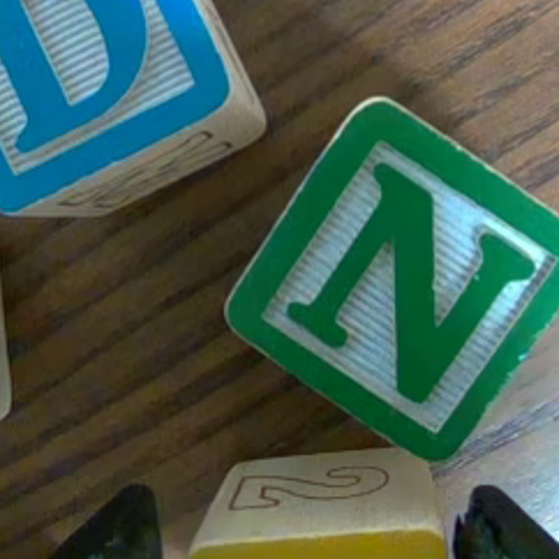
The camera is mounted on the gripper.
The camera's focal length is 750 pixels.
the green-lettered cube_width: 0.029 m.
